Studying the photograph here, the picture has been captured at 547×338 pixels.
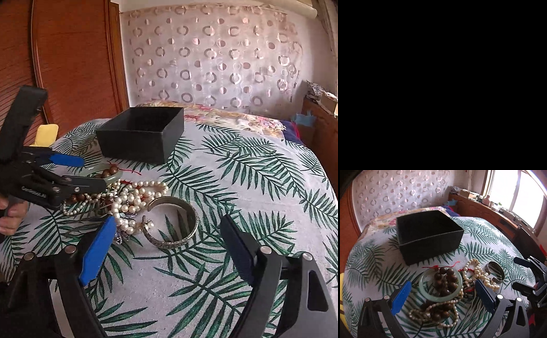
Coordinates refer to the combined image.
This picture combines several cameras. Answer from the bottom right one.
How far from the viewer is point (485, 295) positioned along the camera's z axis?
75mm

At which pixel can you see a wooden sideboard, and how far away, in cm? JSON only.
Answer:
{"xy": [488, 211], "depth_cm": 101.3}

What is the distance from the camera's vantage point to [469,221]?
31.7cm

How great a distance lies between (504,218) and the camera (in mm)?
826

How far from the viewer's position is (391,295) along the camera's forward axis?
6.6 cm

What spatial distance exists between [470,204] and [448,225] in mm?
1582

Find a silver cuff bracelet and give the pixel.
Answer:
(498,271)

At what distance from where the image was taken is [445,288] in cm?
11.2

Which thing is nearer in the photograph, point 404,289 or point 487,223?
point 404,289

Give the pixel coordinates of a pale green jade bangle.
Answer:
[441,298]

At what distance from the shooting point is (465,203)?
1366 millimetres

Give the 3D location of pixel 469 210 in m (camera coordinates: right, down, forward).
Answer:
(0.533, -0.984, 1.382)

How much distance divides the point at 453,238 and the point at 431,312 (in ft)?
0.446

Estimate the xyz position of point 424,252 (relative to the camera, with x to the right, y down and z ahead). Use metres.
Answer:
(-0.034, -0.010, 0.143)

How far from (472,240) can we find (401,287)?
8.57 inches

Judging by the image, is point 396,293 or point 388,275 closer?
point 396,293

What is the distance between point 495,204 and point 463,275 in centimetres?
178.4

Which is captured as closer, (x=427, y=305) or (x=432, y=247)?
(x=427, y=305)

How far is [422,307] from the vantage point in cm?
10.4

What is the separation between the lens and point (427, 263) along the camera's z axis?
6.31 inches

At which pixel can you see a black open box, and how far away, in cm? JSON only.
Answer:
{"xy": [429, 237], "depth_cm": 12.2}
